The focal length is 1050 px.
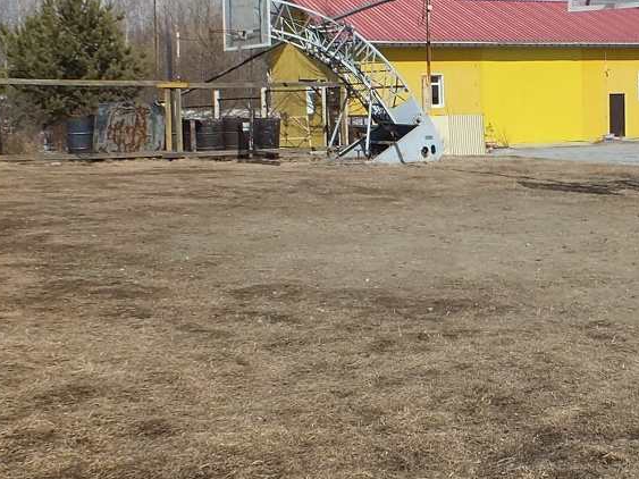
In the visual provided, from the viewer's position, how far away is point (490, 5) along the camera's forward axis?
39723mm

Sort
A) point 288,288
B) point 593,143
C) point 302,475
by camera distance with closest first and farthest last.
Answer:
point 302,475 < point 288,288 < point 593,143

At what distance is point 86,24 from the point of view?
3183 cm

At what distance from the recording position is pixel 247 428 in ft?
17.8

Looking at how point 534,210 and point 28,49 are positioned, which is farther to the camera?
point 28,49

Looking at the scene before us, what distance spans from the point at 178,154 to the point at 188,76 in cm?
3093

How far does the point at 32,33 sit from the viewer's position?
104 ft

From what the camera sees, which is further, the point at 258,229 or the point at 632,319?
the point at 258,229

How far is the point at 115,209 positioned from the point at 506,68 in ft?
76.4

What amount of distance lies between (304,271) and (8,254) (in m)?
3.18

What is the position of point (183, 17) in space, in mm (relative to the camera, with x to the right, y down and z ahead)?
(-7935, -13312, 65205)

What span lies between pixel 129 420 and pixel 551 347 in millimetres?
2735

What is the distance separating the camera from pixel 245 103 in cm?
3639

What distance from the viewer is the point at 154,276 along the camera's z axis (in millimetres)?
9920

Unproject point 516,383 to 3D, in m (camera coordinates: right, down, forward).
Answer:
(1.14, 0.84, 6.02)

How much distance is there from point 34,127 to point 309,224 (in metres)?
15.9

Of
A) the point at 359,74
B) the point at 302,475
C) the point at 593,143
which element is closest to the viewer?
the point at 302,475

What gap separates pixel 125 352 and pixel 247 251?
4.51 m

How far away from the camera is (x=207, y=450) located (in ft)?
16.8

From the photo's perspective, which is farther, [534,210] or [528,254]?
[534,210]

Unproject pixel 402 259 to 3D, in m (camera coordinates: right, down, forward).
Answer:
(0.85, 0.20, 10.78)

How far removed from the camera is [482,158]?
2919 centimetres

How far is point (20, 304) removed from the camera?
8.68 metres
